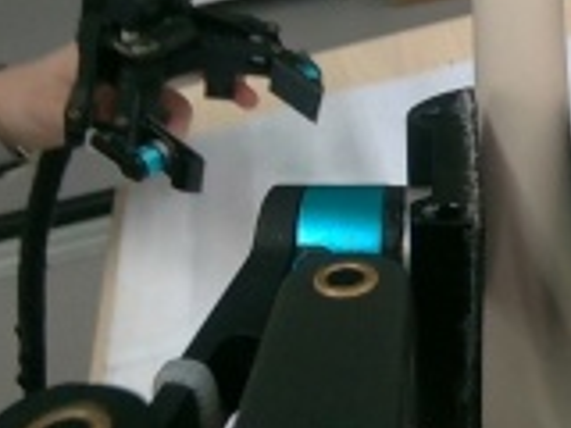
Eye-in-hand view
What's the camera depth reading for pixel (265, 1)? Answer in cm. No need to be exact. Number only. 215
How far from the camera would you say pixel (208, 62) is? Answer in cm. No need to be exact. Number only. 47
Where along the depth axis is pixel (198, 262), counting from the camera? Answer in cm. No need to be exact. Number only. 49
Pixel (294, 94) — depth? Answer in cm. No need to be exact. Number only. 46
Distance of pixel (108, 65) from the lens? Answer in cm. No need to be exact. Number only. 45
